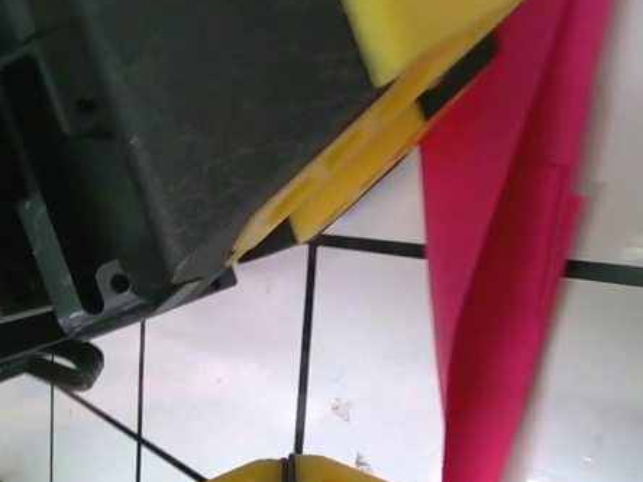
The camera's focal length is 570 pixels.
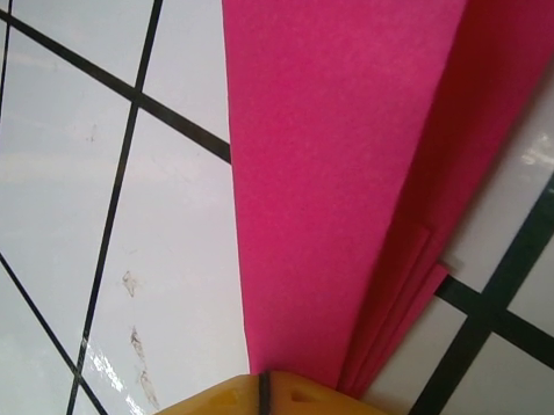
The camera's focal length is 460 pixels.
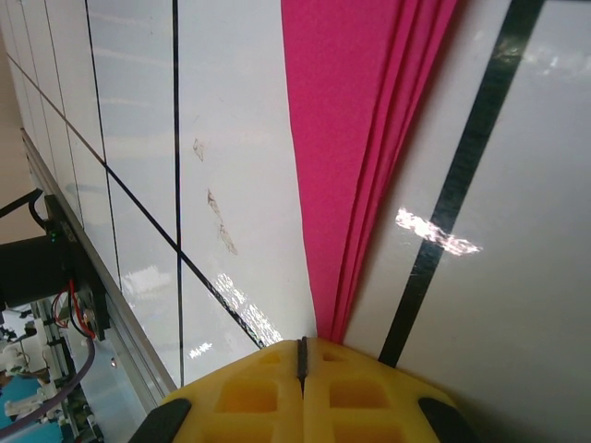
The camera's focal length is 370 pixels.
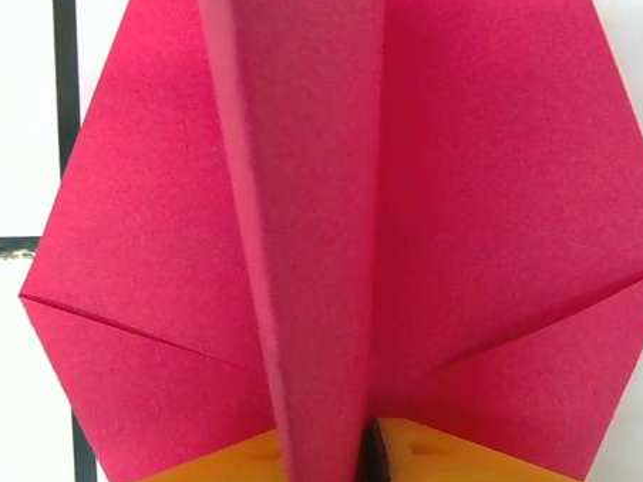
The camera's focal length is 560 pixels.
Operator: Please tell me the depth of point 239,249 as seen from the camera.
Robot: 9.1 centimetres.
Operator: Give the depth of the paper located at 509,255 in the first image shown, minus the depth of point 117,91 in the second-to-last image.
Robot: -3.4 centimetres.
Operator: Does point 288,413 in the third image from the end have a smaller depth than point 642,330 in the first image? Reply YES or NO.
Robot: YES.
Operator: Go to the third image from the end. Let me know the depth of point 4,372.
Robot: 20.8 centimetres.
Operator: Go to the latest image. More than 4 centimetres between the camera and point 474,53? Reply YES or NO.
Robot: YES.
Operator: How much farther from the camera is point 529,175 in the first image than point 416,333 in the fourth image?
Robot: 4.4 centimetres.
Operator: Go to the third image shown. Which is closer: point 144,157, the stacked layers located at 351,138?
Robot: The stacked layers located at 351,138.
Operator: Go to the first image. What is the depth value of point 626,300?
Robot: 12.1 centimetres.
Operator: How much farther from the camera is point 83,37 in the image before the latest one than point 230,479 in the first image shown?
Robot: 11.3 centimetres.
